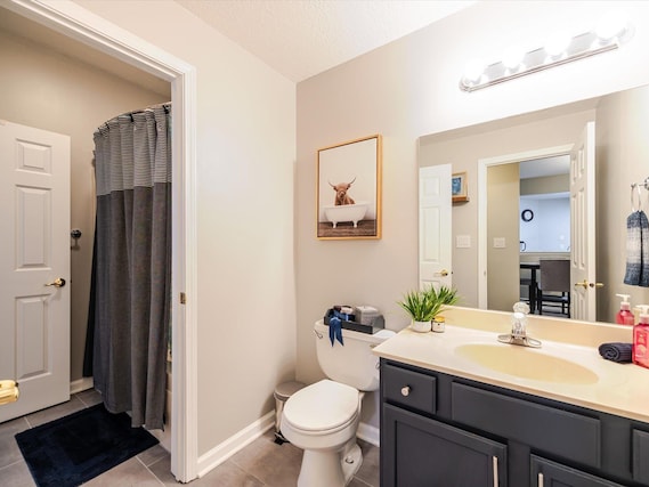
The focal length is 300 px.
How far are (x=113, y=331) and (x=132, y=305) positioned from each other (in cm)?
35

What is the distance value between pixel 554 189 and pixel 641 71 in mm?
503

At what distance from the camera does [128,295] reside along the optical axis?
78.2 inches

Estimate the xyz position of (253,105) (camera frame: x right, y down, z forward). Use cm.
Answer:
(-45, -88, 191)

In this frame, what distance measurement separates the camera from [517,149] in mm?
1454

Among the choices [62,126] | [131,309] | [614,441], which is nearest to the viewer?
[614,441]

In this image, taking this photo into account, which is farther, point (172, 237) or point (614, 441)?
point (172, 237)

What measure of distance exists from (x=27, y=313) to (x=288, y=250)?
1.85 m

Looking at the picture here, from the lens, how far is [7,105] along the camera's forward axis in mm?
2031

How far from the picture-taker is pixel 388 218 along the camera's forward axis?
180cm

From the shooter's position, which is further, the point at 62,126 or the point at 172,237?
the point at 62,126

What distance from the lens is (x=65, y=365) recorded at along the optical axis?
2.19 m

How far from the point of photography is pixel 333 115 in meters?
2.02

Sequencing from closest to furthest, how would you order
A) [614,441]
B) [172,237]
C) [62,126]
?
1. [614,441]
2. [172,237]
3. [62,126]

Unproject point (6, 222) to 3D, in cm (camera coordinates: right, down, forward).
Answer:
(-211, -14, 196)

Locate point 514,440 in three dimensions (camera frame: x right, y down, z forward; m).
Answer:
(0.60, 0.62, 0.96)

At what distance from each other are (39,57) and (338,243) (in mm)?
2550

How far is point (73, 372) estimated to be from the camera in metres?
2.35

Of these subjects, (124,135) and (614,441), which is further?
(124,135)

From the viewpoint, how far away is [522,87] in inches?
55.7

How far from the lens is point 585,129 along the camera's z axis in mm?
1302

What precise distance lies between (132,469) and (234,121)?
2012 mm

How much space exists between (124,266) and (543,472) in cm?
233
